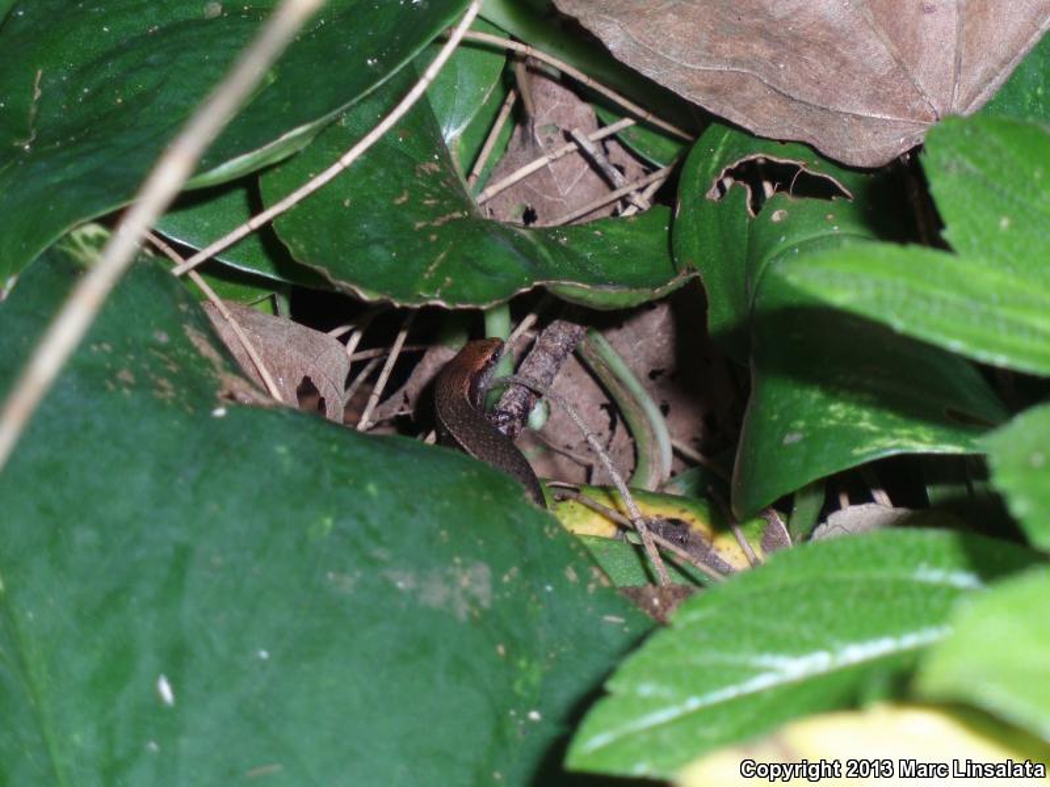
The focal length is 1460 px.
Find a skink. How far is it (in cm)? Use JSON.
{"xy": [471, 416], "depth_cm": 40.7}
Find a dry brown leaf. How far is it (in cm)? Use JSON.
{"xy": [558, 173], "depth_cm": 41.1}
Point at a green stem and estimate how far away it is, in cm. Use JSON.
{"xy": [631, 411], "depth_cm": 40.7}
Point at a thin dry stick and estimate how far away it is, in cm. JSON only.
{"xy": [579, 78], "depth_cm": 38.5}
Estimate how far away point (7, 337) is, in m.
0.300
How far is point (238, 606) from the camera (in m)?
0.279
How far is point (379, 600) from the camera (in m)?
0.281
